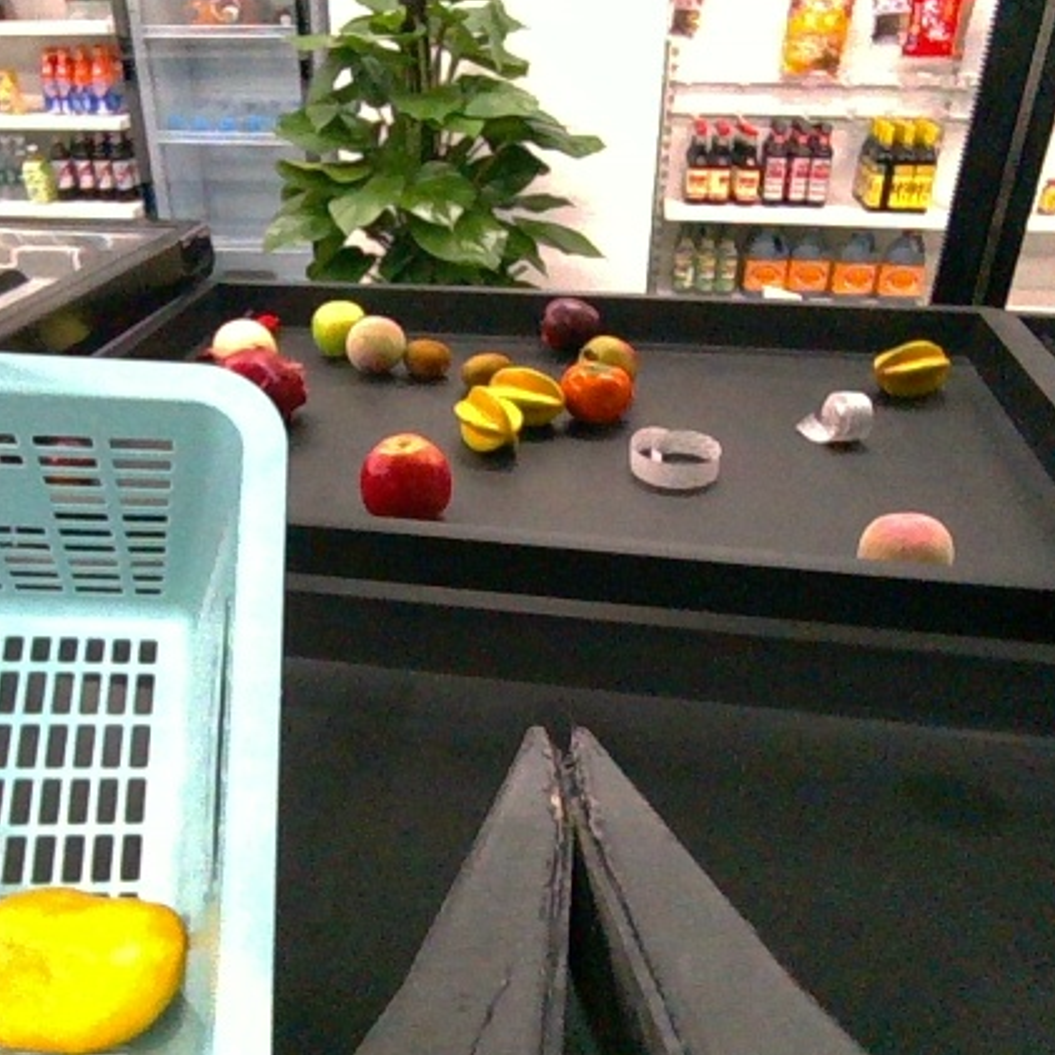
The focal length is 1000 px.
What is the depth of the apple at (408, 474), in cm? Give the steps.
Actual size ≈ 8.8 cm
Edge pixels: (362, 474), (449, 474)
Size in pixels = 449 - 362 = 87 px
Depth = focal length × actual size / size in pixels = 1000 × 8.8 / 87 = 101.1 cm
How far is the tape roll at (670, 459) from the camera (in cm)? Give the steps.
Actual size ≈ 9.7 cm
Edge pixels: (629, 454), (718, 465)
Size in pixels = √((718 - 629)² + (465 - 454)²) = 90 px
Depth = focal length × actual size / size in pixels = 1000 × 9.7 / 90 = 107.8 cm
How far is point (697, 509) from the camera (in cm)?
103.3
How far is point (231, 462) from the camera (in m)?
0.413
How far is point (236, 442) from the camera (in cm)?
39.9
